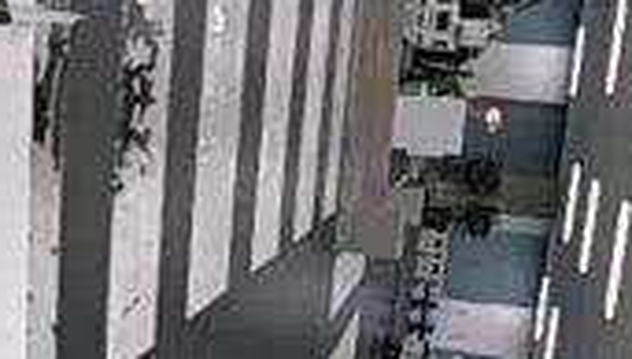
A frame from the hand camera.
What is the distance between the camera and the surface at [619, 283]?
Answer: 8.08 m
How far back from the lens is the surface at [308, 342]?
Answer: 6.12 m
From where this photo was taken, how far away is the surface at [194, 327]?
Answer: 3.41 m
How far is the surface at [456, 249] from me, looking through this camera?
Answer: 13.21 m
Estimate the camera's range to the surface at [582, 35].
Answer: 12.24 m
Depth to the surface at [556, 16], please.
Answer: 12.54 m
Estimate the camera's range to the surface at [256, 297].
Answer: 4.38 m
